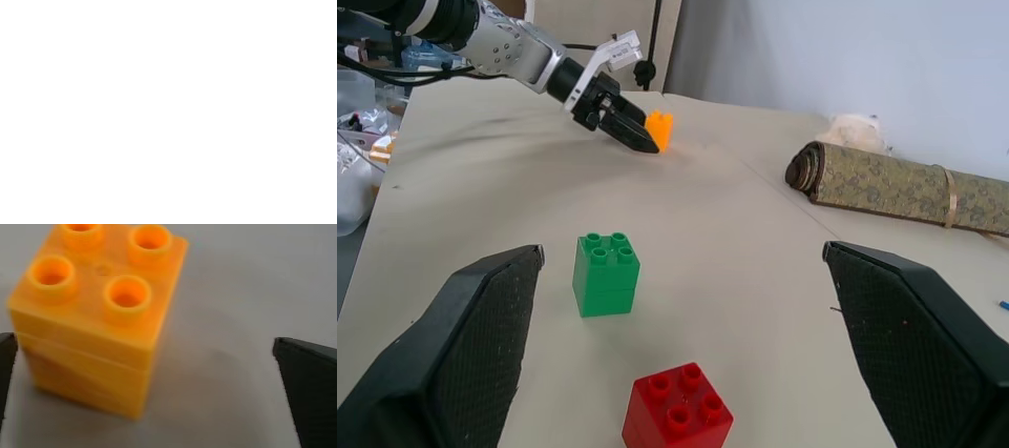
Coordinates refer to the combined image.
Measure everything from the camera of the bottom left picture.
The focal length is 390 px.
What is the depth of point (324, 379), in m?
0.078
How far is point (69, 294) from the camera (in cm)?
8.5
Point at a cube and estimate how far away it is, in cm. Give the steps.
Location: (99, 312)
Opposite edges: (17, 287), (162, 326)
Size in pixels = √((162 - 17)² + (326 - 287)²) = 150 px
Actual size ≈ 3.4 cm
Depth = focal length × actual size / size in pixels = 390 × 3.4 / 150 = 8.8 cm
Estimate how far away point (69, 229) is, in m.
0.092
